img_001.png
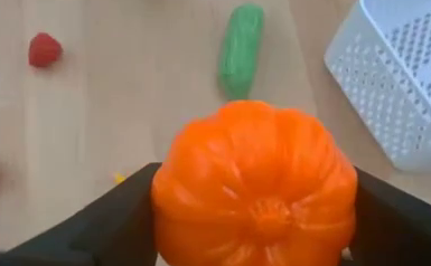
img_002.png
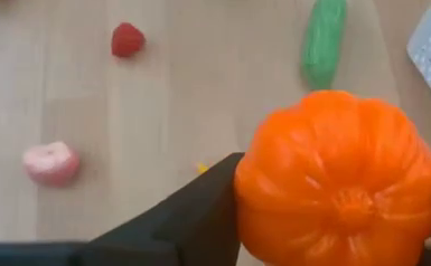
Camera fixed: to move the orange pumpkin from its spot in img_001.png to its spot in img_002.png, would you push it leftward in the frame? no
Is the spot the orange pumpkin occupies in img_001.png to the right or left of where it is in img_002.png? left
